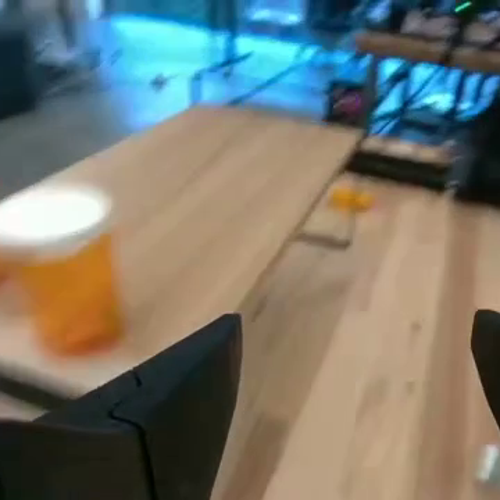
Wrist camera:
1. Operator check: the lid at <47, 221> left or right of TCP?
Confirmed: left.
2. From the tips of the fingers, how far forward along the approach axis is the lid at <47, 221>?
0.074 m along the approach axis.
